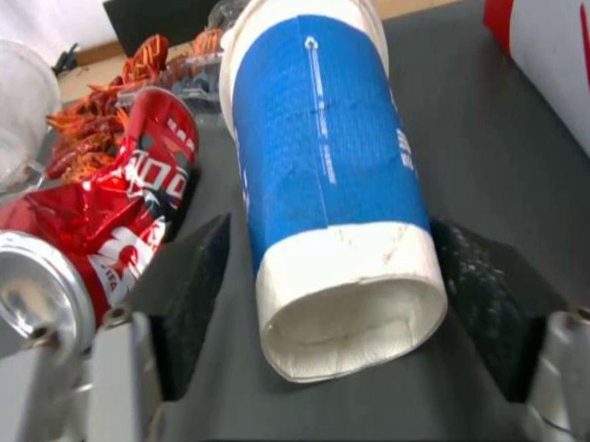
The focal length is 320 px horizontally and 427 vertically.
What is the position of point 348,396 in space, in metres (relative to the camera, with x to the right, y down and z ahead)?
(0.020, 0.049, 0.118)

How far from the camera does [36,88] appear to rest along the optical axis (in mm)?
377

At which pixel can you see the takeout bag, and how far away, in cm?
[568,65], 14.2 cm

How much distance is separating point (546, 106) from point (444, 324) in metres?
0.145

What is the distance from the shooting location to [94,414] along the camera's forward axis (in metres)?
0.065

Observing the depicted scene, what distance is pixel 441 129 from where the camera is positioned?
0.677 ft

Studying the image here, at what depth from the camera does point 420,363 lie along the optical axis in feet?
0.389

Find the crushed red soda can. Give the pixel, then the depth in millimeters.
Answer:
(109, 225), 173 millimeters

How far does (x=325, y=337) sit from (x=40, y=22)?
0.904 metres

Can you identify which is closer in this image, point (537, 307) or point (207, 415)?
point (537, 307)

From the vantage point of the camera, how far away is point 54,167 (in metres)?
0.275

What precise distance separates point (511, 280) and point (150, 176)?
18.4 cm

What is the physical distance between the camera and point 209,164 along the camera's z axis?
256 millimetres

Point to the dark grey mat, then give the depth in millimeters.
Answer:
(514, 145), 178 millimeters

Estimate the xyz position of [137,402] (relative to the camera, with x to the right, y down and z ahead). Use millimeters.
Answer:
(-33, 28, 67)

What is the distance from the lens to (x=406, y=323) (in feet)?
0.390

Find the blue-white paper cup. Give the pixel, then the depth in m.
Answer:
(328, 172), 0.103 m

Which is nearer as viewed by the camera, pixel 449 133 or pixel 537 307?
pixel 537 307

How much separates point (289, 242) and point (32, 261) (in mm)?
124

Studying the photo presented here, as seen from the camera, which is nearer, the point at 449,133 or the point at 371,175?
the point at 371,175

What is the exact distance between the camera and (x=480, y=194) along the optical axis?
0.530 ft
